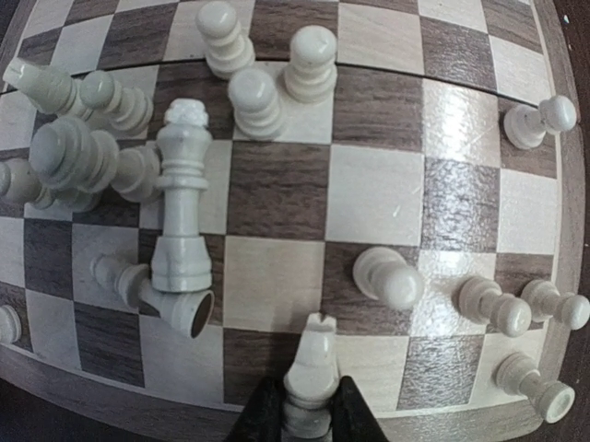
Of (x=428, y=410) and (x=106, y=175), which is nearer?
(x=106, y=175)

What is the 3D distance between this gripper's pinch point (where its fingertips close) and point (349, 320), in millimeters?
28

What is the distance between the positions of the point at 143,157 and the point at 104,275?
3.9cm

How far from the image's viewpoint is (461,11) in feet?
0.30

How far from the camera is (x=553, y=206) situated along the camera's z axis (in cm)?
9.4

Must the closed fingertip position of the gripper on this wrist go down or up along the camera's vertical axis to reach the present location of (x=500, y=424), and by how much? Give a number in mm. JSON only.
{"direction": "down", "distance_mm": 30}

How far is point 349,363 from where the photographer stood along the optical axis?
3.74 inches

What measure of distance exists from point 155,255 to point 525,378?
129 millimetres

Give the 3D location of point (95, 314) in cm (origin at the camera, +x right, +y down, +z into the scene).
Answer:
(-7.7, 3.1, 9.4)

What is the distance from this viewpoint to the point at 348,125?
93 mm

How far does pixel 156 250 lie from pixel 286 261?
39 mm

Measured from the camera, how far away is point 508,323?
0.226ft

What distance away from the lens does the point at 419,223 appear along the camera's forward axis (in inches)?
3.70

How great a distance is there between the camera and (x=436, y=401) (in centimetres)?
9.6

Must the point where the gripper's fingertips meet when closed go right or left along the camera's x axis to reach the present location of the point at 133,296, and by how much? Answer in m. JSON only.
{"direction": "left", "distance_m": 0.052}

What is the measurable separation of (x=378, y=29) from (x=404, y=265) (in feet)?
0.27

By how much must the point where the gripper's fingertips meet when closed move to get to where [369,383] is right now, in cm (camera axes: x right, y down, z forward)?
(2.1, -0.1, 0.2)

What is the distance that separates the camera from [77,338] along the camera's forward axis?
0.09m

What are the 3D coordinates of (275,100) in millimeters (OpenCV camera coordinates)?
(-7, -33, 75)

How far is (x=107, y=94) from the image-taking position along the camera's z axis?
6.8 centimetres

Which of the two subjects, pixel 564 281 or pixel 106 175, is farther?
pixel 564 281

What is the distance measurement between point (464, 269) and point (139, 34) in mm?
146

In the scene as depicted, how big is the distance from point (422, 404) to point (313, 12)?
147mm

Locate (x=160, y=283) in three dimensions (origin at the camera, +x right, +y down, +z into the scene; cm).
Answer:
(-3.8, 1.4, 7.7)

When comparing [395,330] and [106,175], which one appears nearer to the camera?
[106,175]
